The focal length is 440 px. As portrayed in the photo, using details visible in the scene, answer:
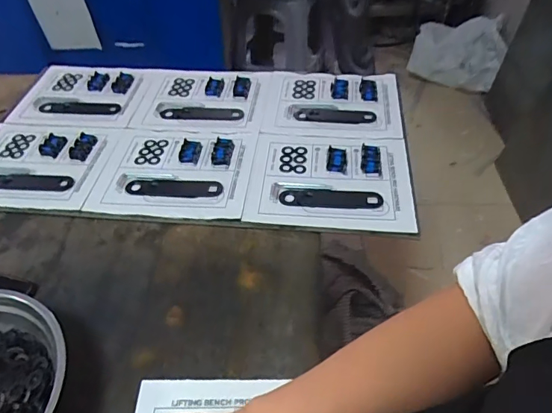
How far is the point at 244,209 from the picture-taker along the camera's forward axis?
59.5cm

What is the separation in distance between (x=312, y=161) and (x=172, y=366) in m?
0.358

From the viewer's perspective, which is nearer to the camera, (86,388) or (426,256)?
(86,388)

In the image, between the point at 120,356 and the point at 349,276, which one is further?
the point at 349,276

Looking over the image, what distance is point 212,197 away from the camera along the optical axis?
2.008ft

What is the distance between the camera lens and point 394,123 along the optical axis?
0.721 metres

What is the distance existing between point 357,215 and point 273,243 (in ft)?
0.388

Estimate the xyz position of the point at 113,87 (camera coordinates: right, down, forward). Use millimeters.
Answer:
(-304, -222, 823)

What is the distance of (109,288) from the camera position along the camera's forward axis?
0.527 m

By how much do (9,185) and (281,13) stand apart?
1.606 m

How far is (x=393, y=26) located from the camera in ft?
8.273

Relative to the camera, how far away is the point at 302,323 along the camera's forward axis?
48.8cm

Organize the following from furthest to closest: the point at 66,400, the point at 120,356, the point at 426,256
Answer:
the point at 426,256 → the point at 120,356 → the point at 66,400

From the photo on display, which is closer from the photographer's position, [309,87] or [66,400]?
[66,400]

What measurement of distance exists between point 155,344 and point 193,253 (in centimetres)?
13.3

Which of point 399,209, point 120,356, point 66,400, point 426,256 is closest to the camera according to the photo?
point 66,400

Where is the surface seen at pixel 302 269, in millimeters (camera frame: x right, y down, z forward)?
(31, 76, 533)

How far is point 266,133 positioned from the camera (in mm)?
721

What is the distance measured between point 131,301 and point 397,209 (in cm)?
35.8

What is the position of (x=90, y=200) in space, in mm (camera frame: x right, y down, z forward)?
(-262, -8, 618)

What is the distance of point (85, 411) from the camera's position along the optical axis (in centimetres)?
41.3

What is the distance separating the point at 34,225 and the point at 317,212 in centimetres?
39.0

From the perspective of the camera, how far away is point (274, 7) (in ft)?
6.334
